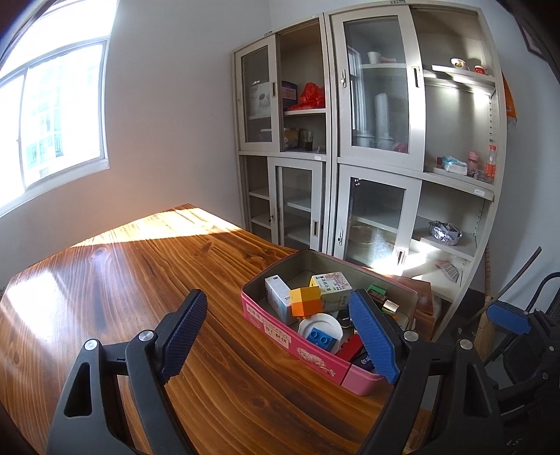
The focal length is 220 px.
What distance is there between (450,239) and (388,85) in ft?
2.500

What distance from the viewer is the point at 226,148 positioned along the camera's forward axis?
1511 millimetres

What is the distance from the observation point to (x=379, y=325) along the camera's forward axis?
0.255 feet

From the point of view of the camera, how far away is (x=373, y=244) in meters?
1.077

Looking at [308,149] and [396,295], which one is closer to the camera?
[396,295]

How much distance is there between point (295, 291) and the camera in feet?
0.940

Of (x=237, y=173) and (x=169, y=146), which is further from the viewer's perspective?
(x=237, y=173)

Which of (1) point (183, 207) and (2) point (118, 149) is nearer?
(1) point (183, 207)

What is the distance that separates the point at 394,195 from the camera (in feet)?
2.916

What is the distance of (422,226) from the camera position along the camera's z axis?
96.0 centimetres

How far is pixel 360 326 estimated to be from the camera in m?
0.093

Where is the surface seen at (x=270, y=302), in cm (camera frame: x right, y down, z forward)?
(-1.0, 11.5, 35.1)

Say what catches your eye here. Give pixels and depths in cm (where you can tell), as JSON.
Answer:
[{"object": "pink tin box", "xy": [277, 332], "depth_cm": 27.1}, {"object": "wooden table", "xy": [123, 280], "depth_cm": 41.2}, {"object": "blue brick", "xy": [320, 338], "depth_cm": 23.4}, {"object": "white medicine carton", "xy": [331, 290], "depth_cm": 28.8}, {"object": "chair", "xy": [525, 336]}, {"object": "window", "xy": [53, 115]}]

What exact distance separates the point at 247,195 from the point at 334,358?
162.5 cm

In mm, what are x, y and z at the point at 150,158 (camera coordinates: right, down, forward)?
(-803, -482, 1147)

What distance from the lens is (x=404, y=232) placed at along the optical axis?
34.97 inches

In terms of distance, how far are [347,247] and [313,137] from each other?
726 mm

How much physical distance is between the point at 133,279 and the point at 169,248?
0.152m
